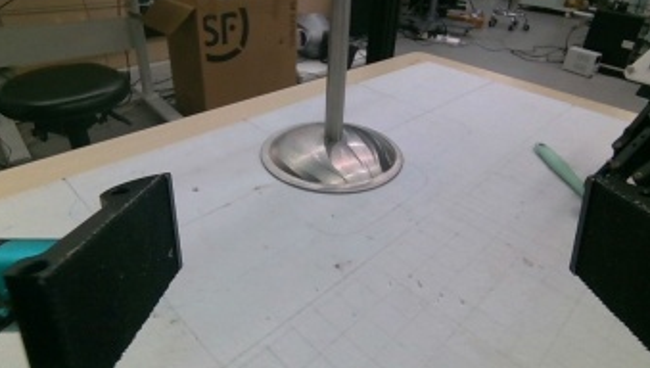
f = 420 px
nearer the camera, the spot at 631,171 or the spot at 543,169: the spot at 631,171
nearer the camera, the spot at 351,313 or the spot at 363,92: the spot at 351,313
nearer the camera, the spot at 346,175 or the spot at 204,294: the spot at 204,294
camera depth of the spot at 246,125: 492 millimetres
